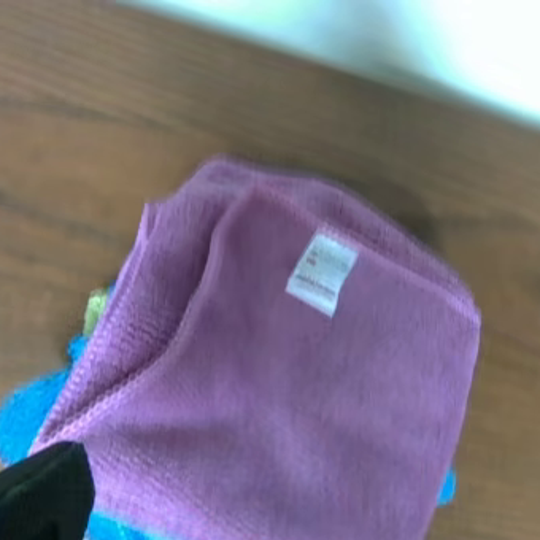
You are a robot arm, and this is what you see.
Q1. In which lateral direction, left or right, does the lilac cloth seen at 264,415 sit relative to the gripper? Format: JSON
A1. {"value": "left"}

Q2. In which lateral direction, left or right, does the blue cloth seen at 13,428 sit relative to the gripper? Format: JSON
A2. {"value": "left"}

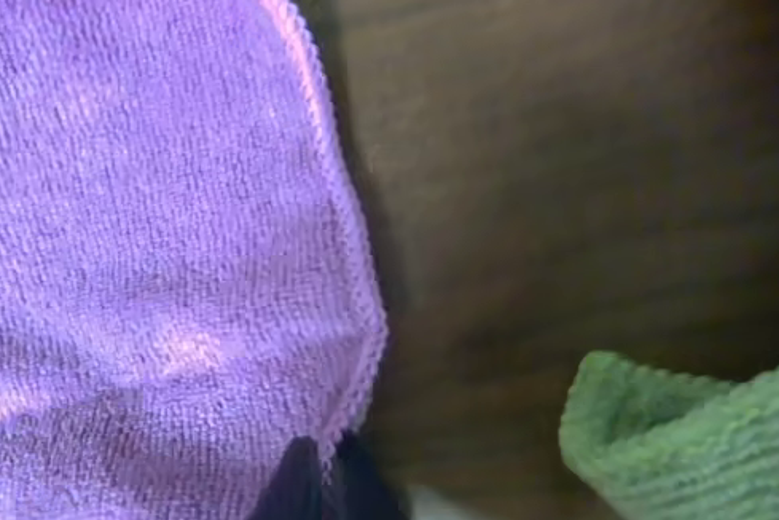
Q3. In which lateral direction, left or right, does the lilac cloth seen at 101,321 sit relative to the gripper? Format: JSON
A3. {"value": "left"}

Q4. In which lateral direction, left or right, does the green cloth seen at 698,449 sit relative to the gripper? Format: JSON
A4. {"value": "right"}

